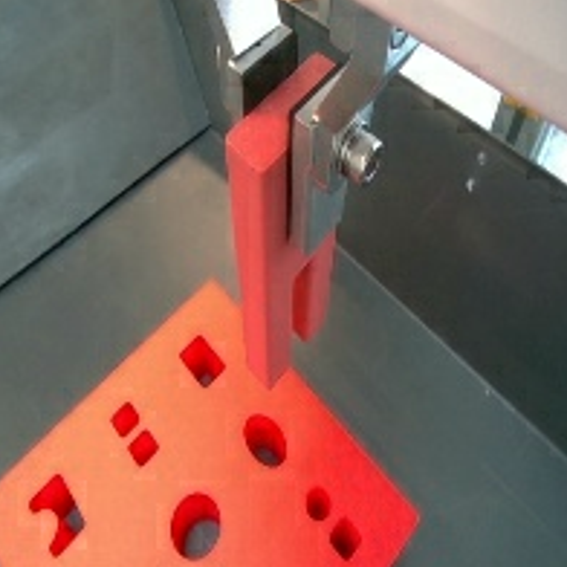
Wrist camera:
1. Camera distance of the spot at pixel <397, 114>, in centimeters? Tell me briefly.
About 41.1 cm.
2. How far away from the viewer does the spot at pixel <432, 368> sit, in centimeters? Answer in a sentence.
It's 43.4 cm away.
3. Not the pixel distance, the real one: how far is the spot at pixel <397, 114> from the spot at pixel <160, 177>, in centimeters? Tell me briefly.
Straight line: 28.9 cm.
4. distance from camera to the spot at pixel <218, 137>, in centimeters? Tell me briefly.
Maybe 58.5 cm.
